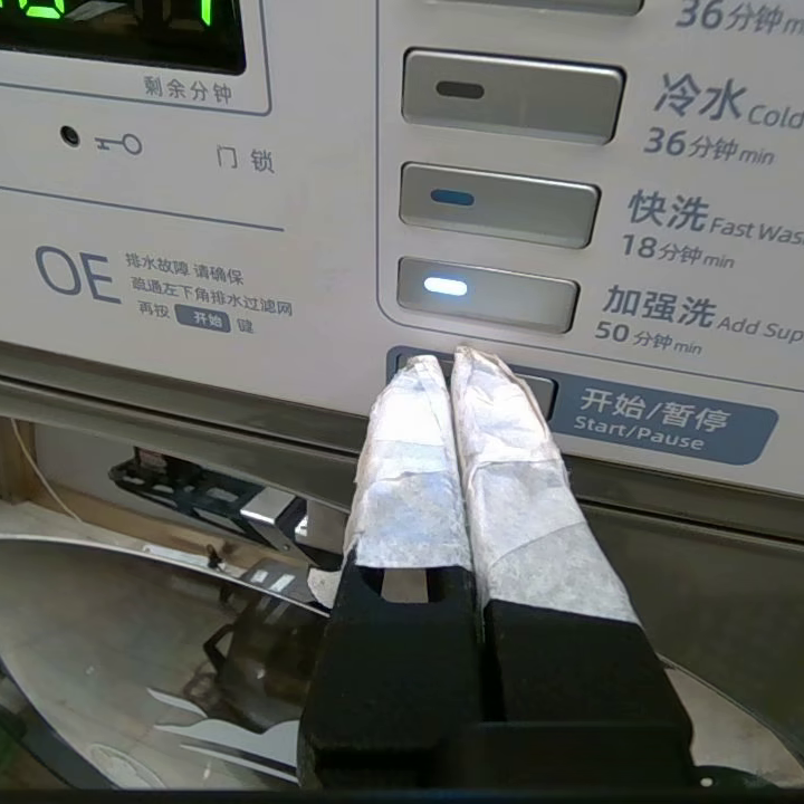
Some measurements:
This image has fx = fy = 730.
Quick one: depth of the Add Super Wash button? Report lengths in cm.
12.8
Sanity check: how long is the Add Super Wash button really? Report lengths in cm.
3.1
